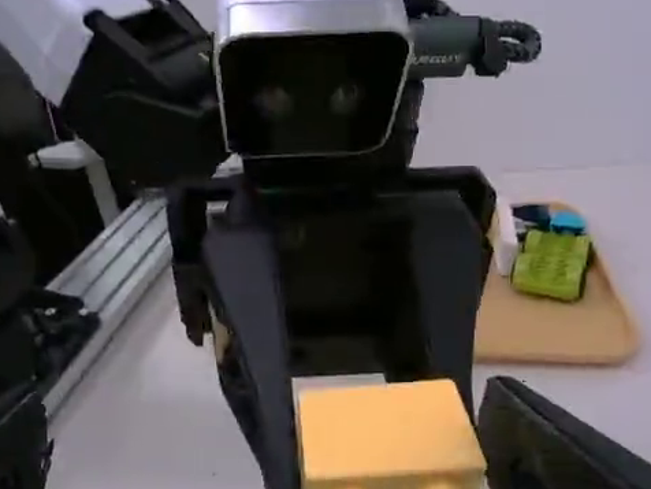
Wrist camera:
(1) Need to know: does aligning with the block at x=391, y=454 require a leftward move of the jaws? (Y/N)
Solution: N.
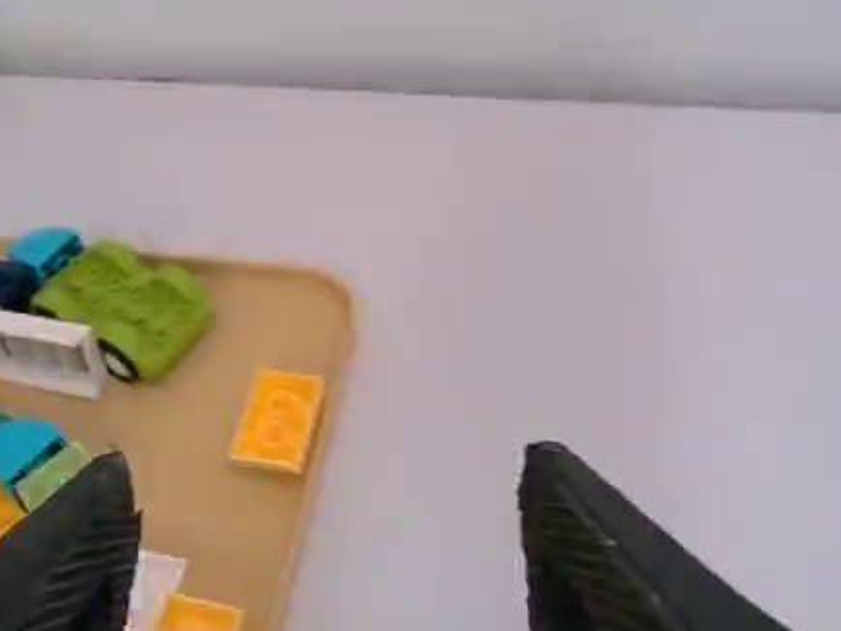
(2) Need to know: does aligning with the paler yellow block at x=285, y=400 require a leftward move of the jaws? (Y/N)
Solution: Y.
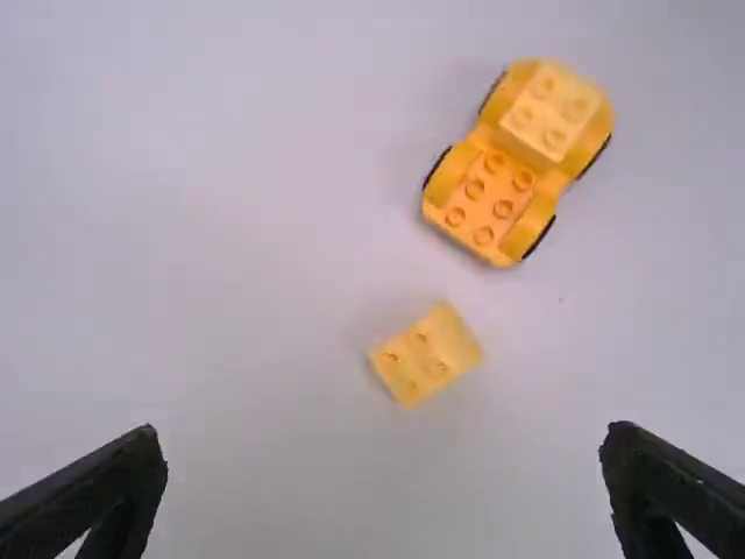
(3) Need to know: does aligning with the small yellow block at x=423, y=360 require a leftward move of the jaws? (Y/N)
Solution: N.
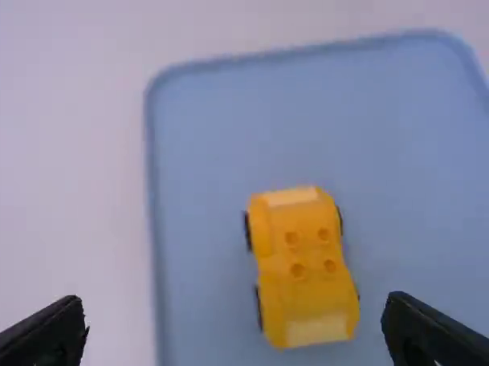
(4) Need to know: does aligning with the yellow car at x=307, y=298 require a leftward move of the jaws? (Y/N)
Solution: N.
